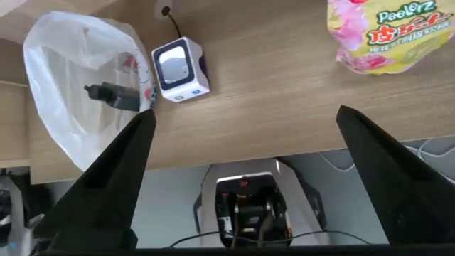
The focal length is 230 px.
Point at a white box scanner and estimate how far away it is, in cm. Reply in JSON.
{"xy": [179, 61], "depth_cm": 48.3}
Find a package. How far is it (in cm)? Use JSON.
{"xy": [387, 31], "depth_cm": 27.9}
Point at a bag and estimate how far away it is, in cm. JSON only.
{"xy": [84, 50], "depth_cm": 54.6}
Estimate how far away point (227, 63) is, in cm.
50.2
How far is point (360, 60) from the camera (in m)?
0.333
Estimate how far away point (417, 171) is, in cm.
8.0
